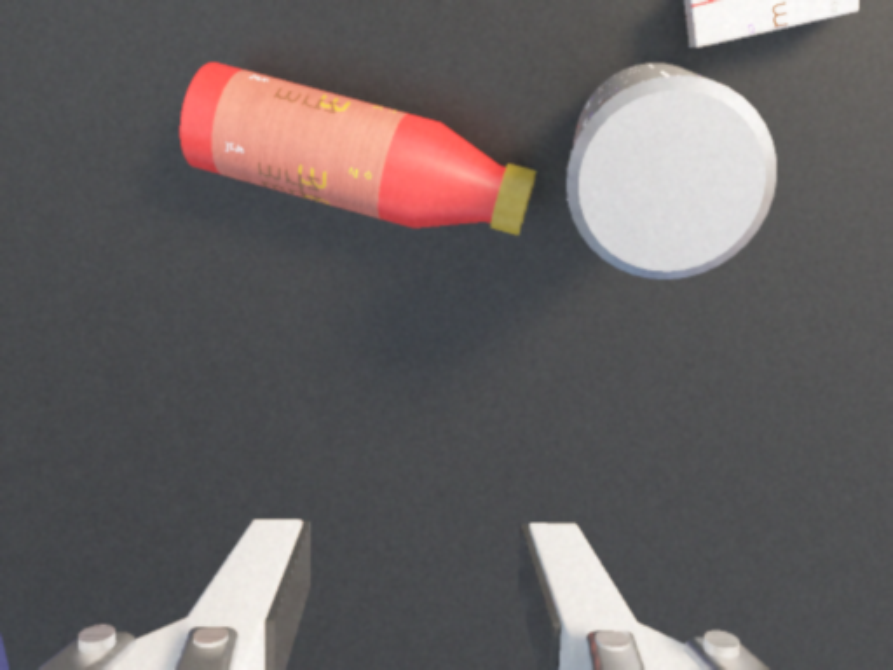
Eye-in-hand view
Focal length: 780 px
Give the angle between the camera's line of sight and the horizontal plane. 67 degrees
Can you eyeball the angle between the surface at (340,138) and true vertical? 64 degrees
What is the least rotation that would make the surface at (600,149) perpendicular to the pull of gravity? 0 degrees
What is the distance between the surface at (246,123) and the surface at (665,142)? 7.4 in
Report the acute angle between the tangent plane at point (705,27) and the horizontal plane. 1 degree
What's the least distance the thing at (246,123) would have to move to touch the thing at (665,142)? 0.7 in
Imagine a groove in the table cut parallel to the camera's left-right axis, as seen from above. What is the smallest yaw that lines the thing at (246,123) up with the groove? 13 degrees
